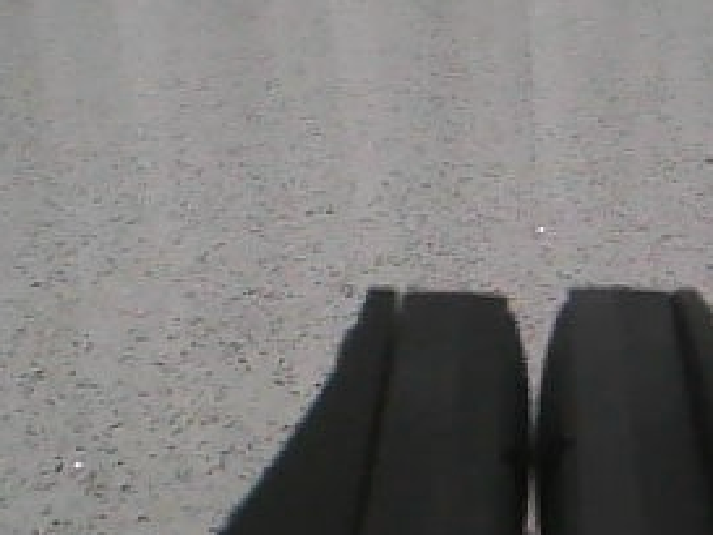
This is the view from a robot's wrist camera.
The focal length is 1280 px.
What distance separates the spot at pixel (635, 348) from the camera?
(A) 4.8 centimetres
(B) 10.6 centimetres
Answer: (B)
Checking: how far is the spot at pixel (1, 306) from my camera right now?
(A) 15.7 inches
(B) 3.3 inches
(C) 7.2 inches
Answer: (A)
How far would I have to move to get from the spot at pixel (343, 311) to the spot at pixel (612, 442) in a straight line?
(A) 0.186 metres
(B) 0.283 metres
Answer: (B)
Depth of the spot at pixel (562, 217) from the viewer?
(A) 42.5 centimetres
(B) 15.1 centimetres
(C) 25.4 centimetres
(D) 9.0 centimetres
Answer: (A)
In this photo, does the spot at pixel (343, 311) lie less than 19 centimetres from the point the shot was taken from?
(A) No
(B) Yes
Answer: (A)
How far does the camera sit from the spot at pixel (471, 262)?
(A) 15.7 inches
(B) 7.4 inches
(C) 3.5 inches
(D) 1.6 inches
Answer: (A)
